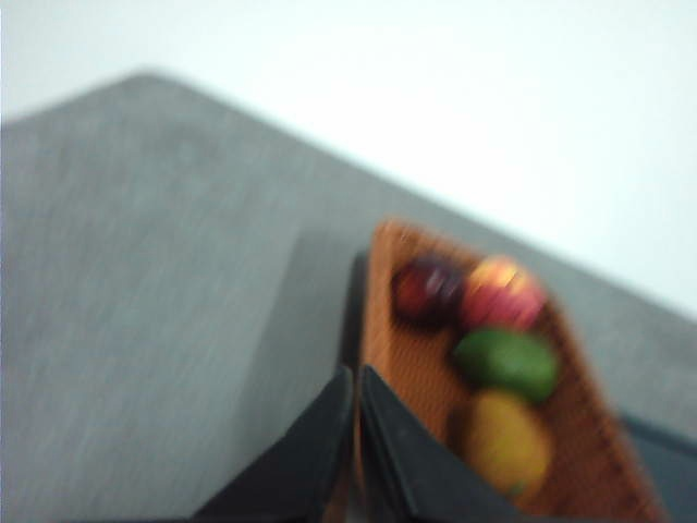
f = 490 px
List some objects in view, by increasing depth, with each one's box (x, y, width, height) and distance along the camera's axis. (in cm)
yellow fruit: [462, 389, 90, 113], 29.8 cm
brown wooden tray: [360, 220, 307, 301], 32.7 cm
green avocado: [453, 329, 106, 73], 37.2 cm
dark red plum: [392, 255, 71, 72], 39.7 cm

